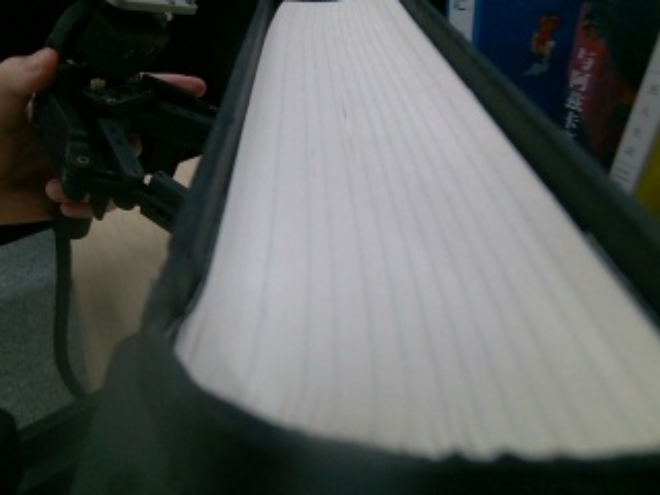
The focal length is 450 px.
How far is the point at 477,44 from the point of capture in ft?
0.864

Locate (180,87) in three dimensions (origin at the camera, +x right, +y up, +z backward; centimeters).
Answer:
(-9.5, 10.1, -27.6)

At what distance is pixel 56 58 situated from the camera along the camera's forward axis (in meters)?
0.208

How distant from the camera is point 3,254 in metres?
1.533

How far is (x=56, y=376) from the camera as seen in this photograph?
3.649 ft

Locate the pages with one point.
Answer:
[417, 225]

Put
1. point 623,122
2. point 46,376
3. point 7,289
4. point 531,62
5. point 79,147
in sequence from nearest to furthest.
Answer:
1. point 79,147
2. point 623,122
3. point 531,62
4. point 46,376
5. point 7,289

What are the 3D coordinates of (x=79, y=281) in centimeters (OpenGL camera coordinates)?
(-20.8, -2.8, -35.5)

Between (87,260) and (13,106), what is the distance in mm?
191

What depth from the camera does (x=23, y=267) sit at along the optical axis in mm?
1470

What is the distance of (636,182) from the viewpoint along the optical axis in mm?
240

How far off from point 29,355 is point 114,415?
55.08 inches

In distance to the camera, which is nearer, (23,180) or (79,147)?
(79,147)

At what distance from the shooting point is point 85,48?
0.682ft

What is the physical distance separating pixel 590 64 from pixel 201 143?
0.675 feet

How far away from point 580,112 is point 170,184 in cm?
20.2

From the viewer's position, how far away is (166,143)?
0.263 metres

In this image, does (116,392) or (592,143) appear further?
(592,143)
